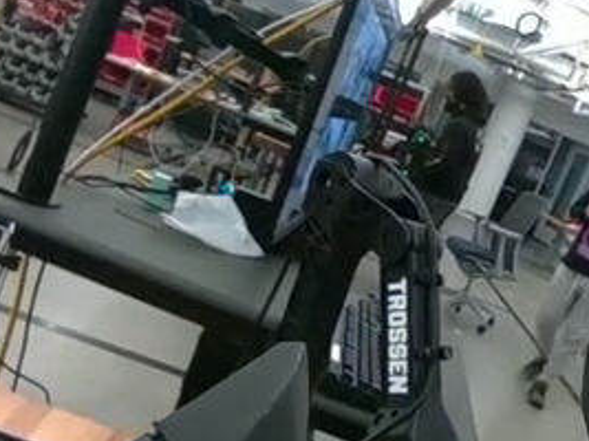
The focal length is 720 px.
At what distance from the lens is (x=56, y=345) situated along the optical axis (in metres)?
2.796

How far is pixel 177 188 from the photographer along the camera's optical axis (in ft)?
4.249

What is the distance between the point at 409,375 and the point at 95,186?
33.84 inches

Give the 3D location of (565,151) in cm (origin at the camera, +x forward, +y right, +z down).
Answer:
(494.1, 194.6, -50.1)

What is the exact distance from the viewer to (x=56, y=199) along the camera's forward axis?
114.2cm

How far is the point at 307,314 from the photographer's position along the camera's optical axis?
2.095 ft

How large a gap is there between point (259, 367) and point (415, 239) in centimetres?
48.2

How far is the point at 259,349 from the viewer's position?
1.008 meters

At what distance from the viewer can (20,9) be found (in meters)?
5.102

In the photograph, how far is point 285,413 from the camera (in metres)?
0.087

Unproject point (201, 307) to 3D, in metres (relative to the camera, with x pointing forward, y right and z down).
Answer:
(1.005, -0.124, 0.121)

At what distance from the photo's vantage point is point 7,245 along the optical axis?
1071mm

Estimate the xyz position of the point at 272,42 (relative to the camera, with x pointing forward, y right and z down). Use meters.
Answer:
(1.218, -0.032, -0.296)

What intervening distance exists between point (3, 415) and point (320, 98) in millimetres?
508

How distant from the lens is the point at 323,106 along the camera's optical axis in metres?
0.904
